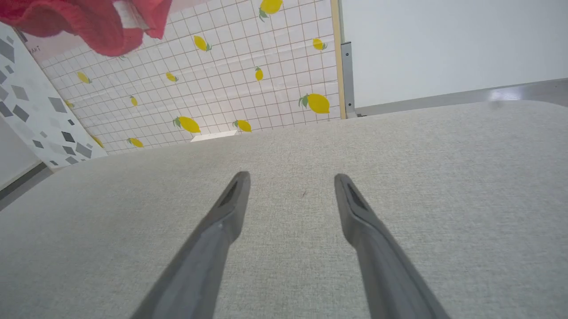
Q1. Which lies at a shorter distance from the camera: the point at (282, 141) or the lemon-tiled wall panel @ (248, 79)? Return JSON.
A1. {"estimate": "point at (282, 141)"}

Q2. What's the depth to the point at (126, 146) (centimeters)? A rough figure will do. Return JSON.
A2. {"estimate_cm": 111}

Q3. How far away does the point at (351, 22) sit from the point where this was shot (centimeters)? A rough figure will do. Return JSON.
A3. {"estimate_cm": 83}

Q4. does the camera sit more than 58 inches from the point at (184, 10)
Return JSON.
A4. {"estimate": false}

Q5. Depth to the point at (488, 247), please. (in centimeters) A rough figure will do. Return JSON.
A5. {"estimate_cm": 15}

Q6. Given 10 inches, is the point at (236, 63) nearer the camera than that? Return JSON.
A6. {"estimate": false}

